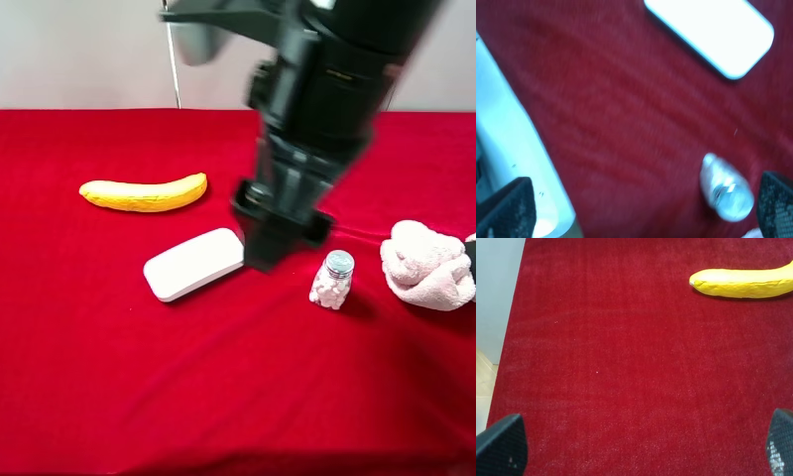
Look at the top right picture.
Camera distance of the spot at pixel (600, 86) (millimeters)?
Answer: about 339mm
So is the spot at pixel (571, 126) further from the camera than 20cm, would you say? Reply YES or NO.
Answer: YES
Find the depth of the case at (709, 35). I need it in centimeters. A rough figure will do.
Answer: about 32cm
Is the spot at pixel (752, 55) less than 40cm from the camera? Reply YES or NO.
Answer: YES
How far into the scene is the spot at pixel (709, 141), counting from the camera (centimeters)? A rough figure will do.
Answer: about 34cm
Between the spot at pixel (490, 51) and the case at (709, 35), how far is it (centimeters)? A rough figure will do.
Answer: about 24cm
